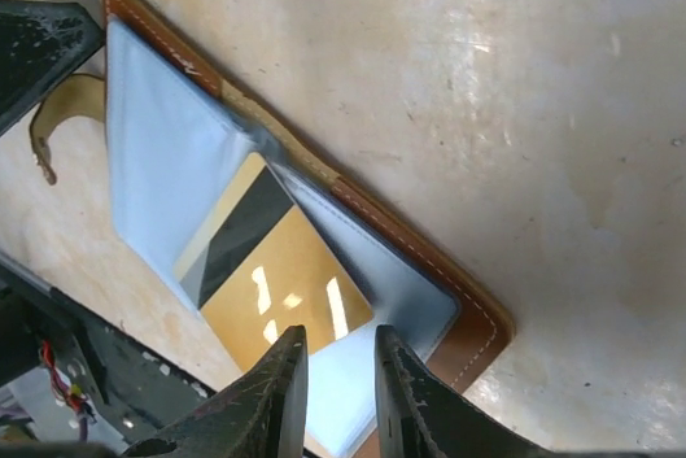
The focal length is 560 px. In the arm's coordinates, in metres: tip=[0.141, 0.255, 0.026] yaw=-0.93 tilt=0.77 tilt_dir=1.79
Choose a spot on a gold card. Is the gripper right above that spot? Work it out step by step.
Gold card: pixel (289, 289)
Going straight down, the gripper lands at: (355, 324)
Error right in the picture ≈ -0.024 m
Error up in the picture ≈ 0.001 m
Picture right, in the arm's axes = (cos(yaw), sin(yaw)) = (cos(-0.93), sin(-0.93)) = (0.598, -0.802)
Picture up, in the arm's axes = (-sin(yaw), cos(yaw)) = (0.802, 0.598)
Move = error right × picture right + error up × picture up = -0.024 × (0.598, -0.802) + 0.001 × (0.802, 0.598) = (-0.014, 0.020) m
Goal = tip + move = (0.141, 0.255) + (-0.014, 0.020) = (0.127, 0.275) m
Length of the move = √((-0.014)² + 0.020²) = 0.024 m
Lined up (within 0.02 m)? 0.024 ≥ 0.02, so no
